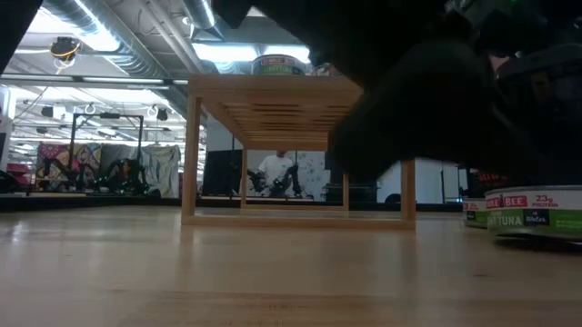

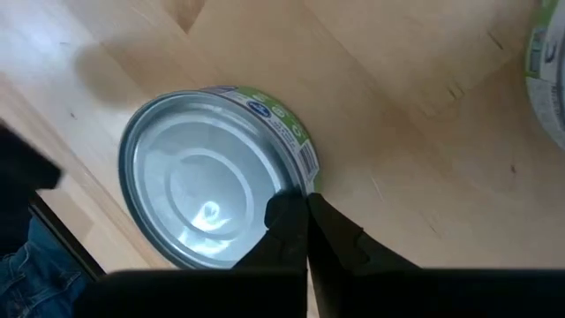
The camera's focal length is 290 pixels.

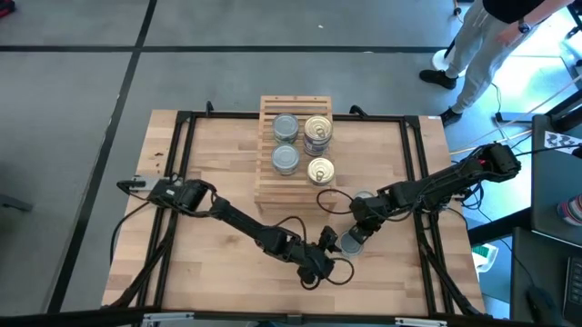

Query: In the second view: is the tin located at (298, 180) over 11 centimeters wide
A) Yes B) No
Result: B
